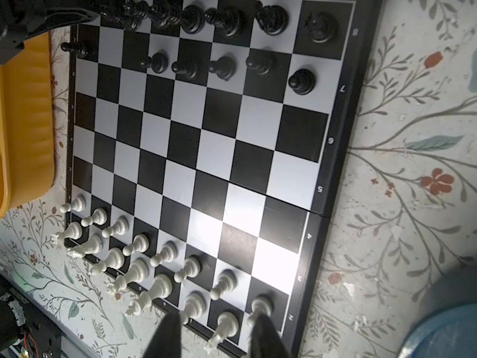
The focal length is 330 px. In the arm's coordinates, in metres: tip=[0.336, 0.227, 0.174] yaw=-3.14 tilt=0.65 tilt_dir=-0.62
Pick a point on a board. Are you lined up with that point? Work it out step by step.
Board: at (212, 157)
Going straight down, the gripper lands at: (329, 203)
Gap right in the image ≈ -0.092 m
Gap up in the image ≈ 0.022 m
Image right, in the arm's axes = (cos(yaw), sin(yaw)) = (cos(-3.14), sin(-3.14)) = (-1.000, -0.002)
Image up, in the arm's axes = (-sin(yaw), cos(yaw)) = (0.002, -1.000)
Move = gap right · image right + gap up · image up = -0.092 · (-1.000, -0.002) + 0.022 · (0.002, -1.000) = (0.092, -0.022) m
New position = tip + move = (0.336, 0.227) + (0.092, -0.022) = (0.428, 0.205) m
Distance to move = √(0.092² + (-0.022)²) = 0.095 m
Lined up (within 0.02 m)? 0.095 ≥ 0.02, so no
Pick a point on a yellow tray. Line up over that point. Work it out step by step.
Yellow tray: at (7, 159)
Going straight down, the gripper lands at: (329, 203)
Gap right in the image ≈ -0.313 m
Gap up in the image ≈ 0.009 m
Image right, in the arm's axes = (cos(yaw), sin(yaw)) = (cos(-3.14), sin(-3.14)) = (-1.000, -0.002)
Image up, in the arm's axes = (-sin(yaw), cos(yaw)) = (0.002, -1.000)
Move = gap right · image right + gap up · image up = -0.313 · (-1.000, -0.002) + 0.009 · (0.002, -1.000) = (0.313, -0.008) m
New position = tip + move = (0.336, 0.227) + (0.313, -0.008) = (0.649, 0.219) m
Distance to move = √(0.313² + (-0.008)²) = 0.313 m
Lined up before the move (within 0.02 m)? 0.313 ≥ 0.02, so no
